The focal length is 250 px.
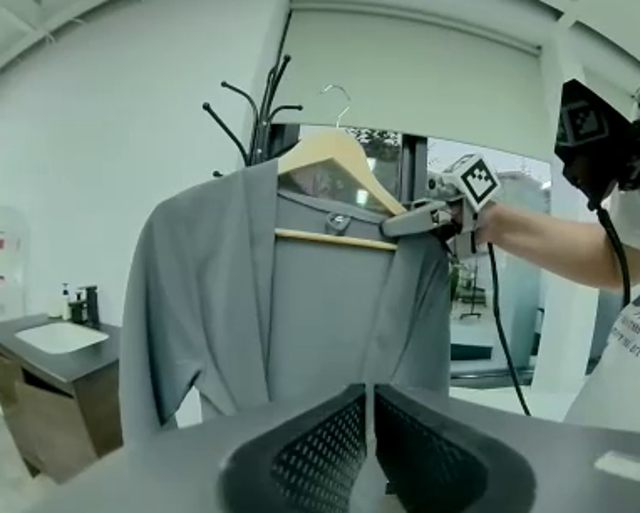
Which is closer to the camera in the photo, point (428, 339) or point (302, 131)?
point (428, 339)

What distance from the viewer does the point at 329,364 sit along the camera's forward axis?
0.348 m

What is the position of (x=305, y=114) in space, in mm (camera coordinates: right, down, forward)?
(-87, -685, 1158)

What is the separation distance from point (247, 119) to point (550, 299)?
1.695 m

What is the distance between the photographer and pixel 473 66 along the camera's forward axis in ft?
3.452

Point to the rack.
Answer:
(260, 111)

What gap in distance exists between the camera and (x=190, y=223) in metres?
0.335

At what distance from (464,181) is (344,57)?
124.8 centimetres

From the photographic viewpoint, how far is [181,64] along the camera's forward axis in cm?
106.5

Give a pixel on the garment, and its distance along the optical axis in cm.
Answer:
(320, 310), 35.5 cm

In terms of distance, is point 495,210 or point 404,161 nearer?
point 495,210

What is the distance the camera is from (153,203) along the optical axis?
41.35 inches

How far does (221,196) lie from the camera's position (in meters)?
0.345

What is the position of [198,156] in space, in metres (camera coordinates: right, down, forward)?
(-0.522, -0.417, 1.023)

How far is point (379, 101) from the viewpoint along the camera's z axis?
1114mm

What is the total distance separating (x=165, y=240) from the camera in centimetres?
32.5

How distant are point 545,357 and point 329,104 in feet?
5.625

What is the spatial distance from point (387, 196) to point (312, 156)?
0.125 m
